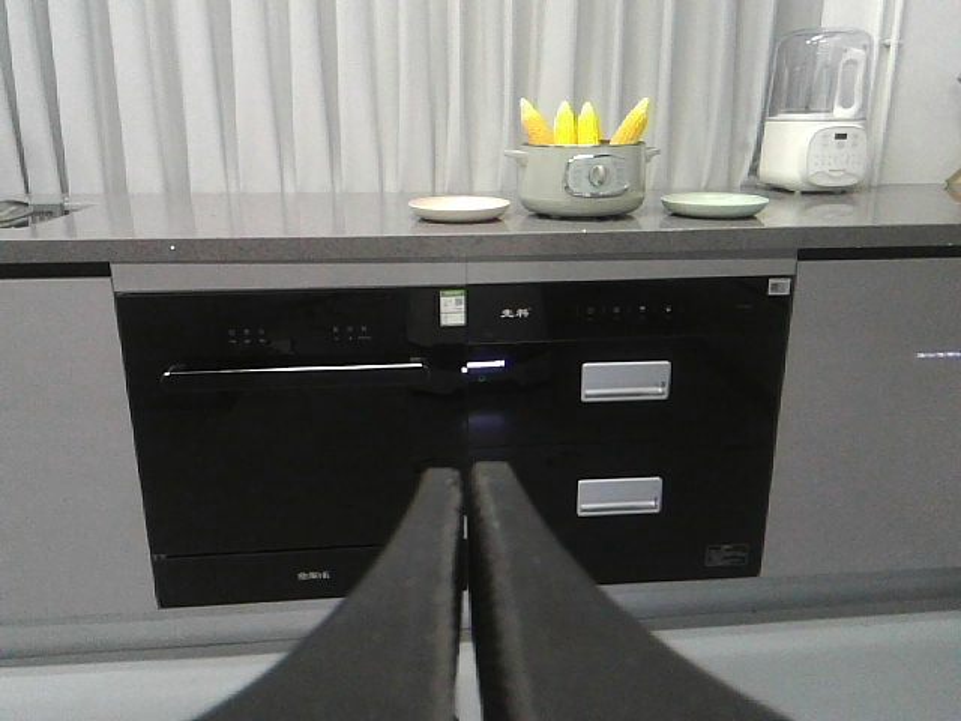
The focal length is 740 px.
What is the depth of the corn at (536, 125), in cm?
141.6
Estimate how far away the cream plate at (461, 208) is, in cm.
137.0
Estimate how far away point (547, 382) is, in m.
1.348
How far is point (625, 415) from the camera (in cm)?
138.2
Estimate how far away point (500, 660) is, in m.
0.074
